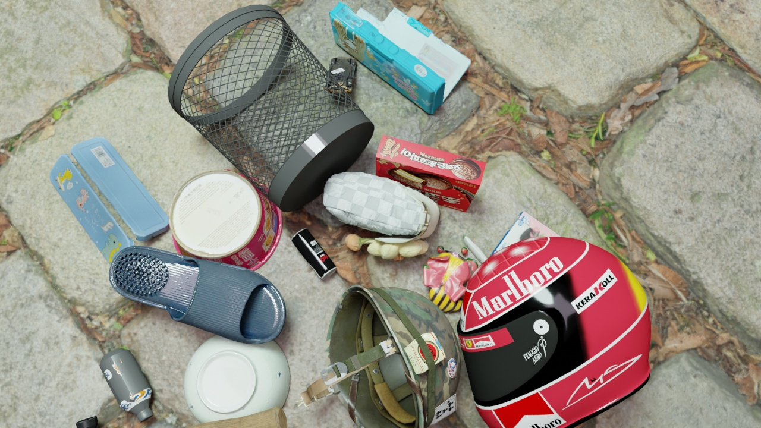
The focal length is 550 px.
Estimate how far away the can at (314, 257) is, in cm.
85.1
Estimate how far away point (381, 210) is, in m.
0.772
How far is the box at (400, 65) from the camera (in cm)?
91.9
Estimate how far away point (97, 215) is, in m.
0.846
